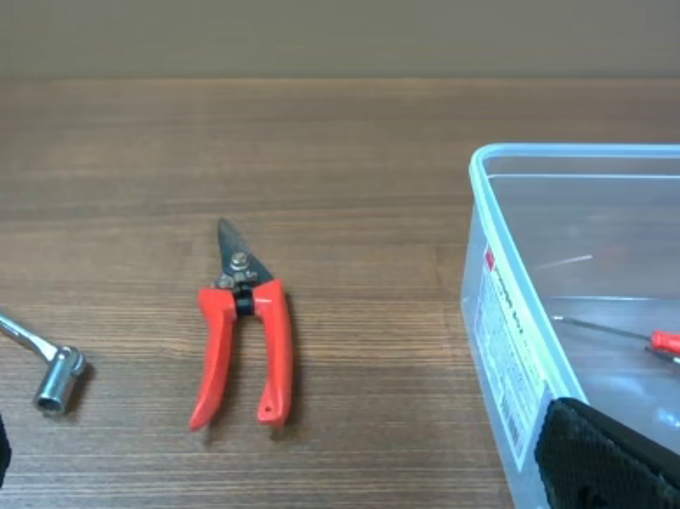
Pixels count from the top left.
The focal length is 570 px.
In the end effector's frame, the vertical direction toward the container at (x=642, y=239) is down.
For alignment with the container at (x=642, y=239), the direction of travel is right.
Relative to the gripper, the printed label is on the right.
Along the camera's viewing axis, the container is 30.9 centimeters out.
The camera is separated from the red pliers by 33.8 centimeters.
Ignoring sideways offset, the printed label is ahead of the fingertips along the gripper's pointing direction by 9.6 centimeters.
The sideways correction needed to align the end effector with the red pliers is 1.8 centimeters left.
